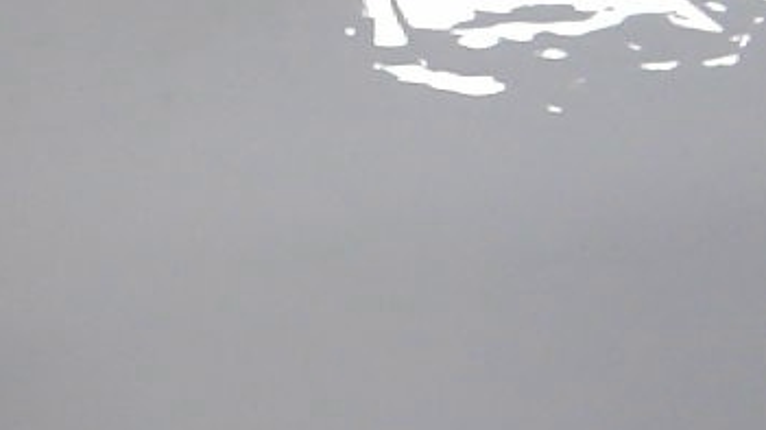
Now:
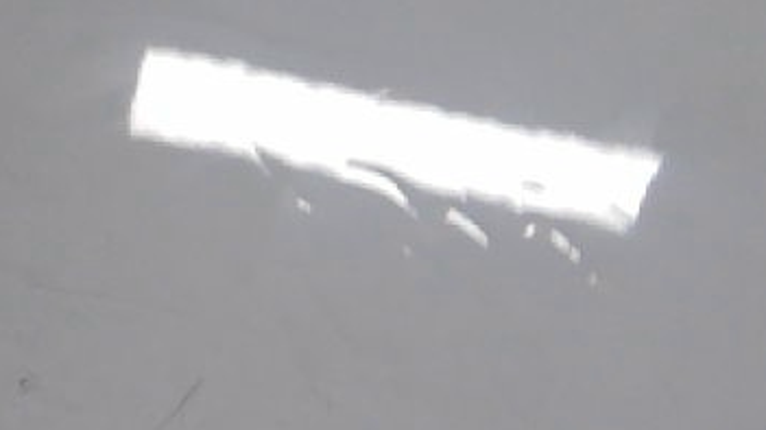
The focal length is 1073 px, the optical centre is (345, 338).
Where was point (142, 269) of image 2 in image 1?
out of view
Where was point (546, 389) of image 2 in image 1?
out of view
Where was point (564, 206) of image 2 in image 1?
out of view
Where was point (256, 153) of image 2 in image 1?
out of view
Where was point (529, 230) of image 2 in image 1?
out of view
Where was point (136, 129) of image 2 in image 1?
out of view
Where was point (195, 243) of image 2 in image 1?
out of view
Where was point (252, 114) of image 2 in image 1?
out of view
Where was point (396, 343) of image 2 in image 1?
out of view
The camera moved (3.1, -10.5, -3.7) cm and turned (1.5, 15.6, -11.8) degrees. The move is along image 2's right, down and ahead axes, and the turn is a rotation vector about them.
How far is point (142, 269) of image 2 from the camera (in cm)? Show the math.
Match in image 1: out of view, so can't triangulate
Depth ≈ 26.2 cm
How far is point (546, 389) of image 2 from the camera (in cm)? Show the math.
Match in image 1: out of view, so can't triangulate
Depth ≈ 29.1 cm
